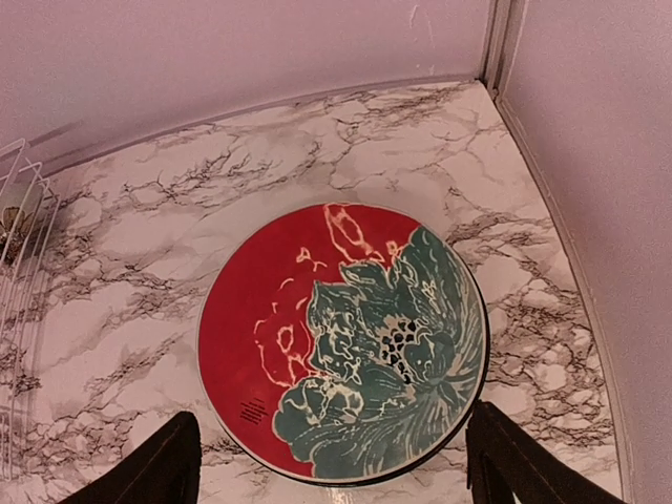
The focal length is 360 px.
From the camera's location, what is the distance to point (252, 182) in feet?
1.217

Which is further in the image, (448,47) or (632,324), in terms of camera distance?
(448,47)

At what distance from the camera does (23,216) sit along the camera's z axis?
0.317 metres

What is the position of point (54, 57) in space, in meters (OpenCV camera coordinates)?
(-0.334, -0.234, 0.311)

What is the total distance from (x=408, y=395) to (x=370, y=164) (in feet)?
0.743

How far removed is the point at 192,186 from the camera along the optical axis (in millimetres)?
382

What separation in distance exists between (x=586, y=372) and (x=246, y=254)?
304 mm

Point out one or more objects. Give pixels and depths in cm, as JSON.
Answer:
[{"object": "teal flower", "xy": [341, 341], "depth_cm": 26.3}, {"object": "rack", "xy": [21, 210], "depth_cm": 30.9}]

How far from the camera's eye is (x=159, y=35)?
1.084ft

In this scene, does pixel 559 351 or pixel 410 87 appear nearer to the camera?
pixel 559 351

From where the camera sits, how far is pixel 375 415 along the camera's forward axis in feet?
0.766

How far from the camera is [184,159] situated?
0.404m

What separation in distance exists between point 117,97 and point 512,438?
1.680ft

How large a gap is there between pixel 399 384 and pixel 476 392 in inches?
2.16

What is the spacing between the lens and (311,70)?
41.0 cm

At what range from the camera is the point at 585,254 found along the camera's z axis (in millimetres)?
304

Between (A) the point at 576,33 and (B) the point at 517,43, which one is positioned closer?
(A) the point at 576,33

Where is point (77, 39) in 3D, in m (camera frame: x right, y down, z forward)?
(-0.292, -0.245, 0.303)
